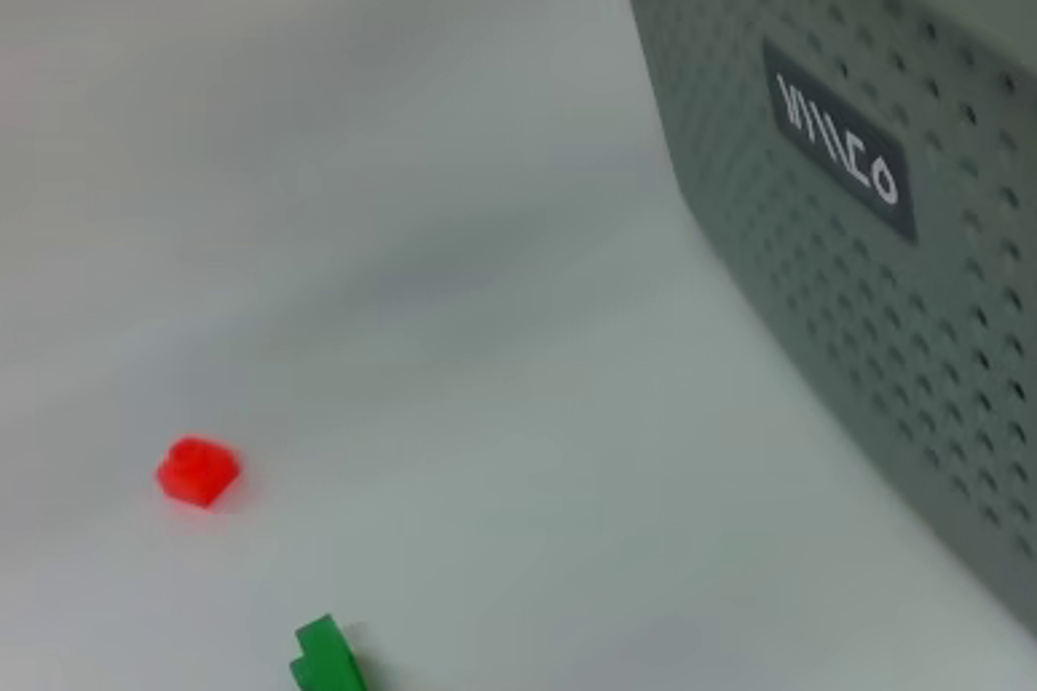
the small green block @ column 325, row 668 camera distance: 36.5 centimeters.
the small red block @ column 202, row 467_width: 1.8 centimeters.
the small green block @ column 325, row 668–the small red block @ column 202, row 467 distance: 8.9 centimeters.
